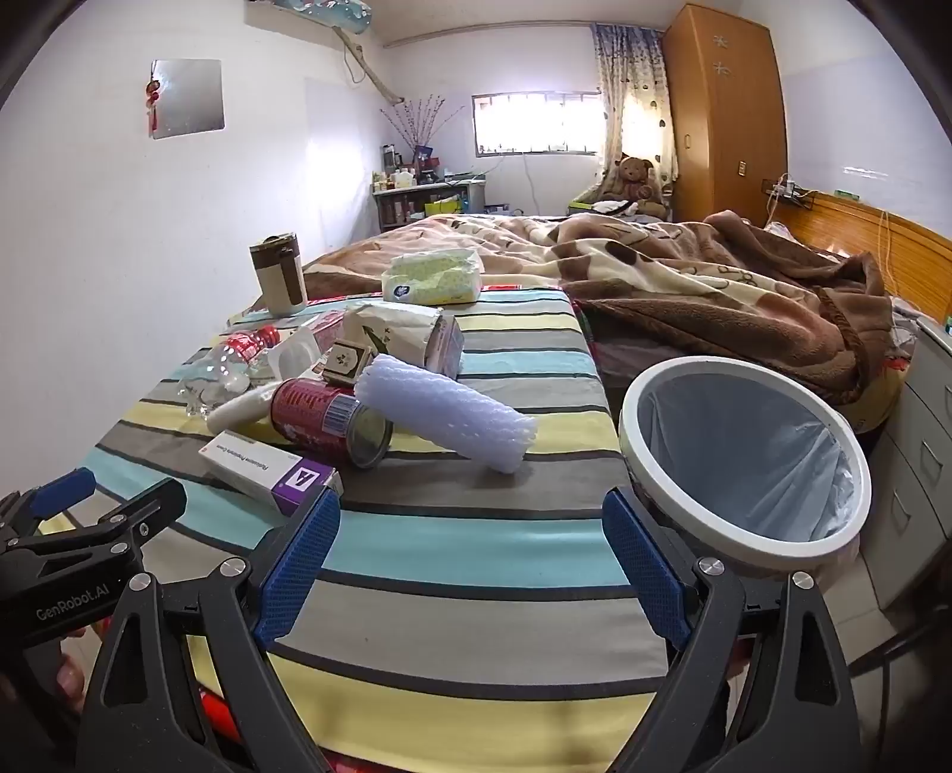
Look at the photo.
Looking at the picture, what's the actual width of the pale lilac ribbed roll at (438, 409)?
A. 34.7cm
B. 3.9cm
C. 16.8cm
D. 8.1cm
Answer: B.
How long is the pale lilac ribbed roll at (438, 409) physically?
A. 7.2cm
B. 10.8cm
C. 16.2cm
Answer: B.
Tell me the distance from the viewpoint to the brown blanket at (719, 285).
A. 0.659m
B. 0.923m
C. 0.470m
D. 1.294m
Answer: A.
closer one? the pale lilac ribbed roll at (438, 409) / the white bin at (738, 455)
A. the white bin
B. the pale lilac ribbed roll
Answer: B.
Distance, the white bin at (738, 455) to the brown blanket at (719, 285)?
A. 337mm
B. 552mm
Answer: B.
